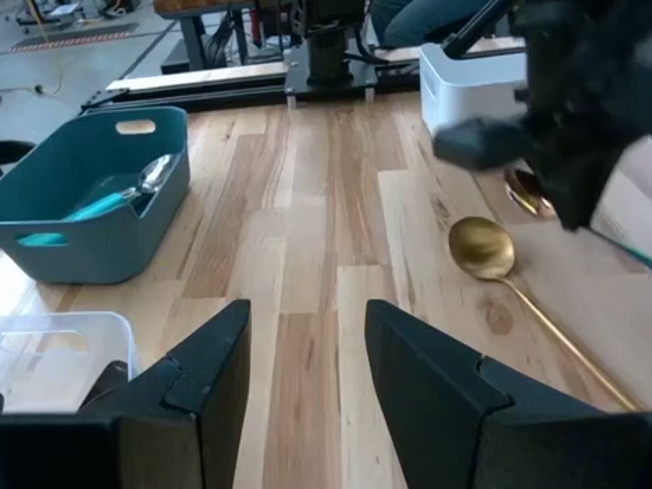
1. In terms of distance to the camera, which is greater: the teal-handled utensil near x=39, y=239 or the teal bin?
The teal bin.
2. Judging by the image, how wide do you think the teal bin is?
220 millimetres.
